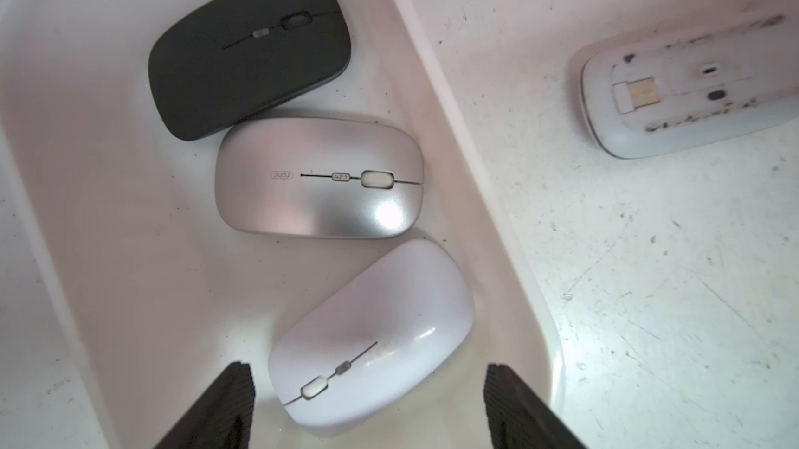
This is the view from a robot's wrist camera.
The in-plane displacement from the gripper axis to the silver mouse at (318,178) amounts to 3.0 cm left and 3.1 cm up.
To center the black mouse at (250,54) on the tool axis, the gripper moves 6.5 cm left and 8.1 cm up.
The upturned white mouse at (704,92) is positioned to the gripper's right.
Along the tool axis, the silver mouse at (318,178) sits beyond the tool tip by 8.0 cm.
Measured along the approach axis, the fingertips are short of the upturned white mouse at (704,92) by 9.4 cm.
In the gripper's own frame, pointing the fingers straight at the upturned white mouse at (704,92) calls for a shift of 15.6 cm right and 6.7 cm up.
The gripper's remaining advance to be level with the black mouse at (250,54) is 11.2 cm.
